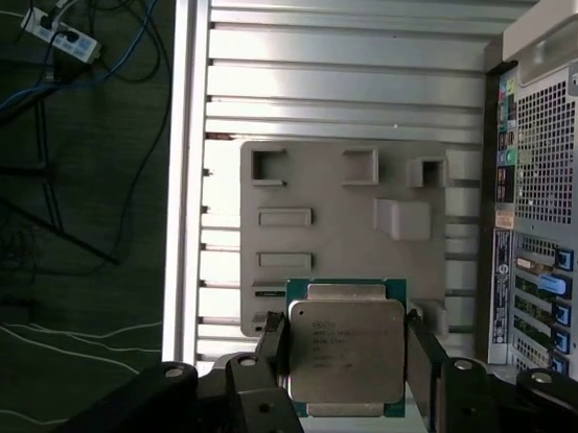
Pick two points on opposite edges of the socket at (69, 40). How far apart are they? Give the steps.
Actual size ≈ 25.2 cm
Edge pixels: (24, 16), (97, 55)
Size in the image = √((97 - 24)² + (55 - 16)²) = 83 px
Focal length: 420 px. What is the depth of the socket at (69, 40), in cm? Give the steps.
Distance from the camera = focal length · actual size / size in the image = 420 · 25.2 / 83 = 127.5 cm
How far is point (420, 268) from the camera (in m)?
0.440
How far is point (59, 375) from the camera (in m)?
1.288
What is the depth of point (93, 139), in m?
1.279
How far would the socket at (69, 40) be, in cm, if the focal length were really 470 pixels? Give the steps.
Distance from the camera = focal length · actual size / size in the image = 470 · 25.2 / 83 = 142.7 cm
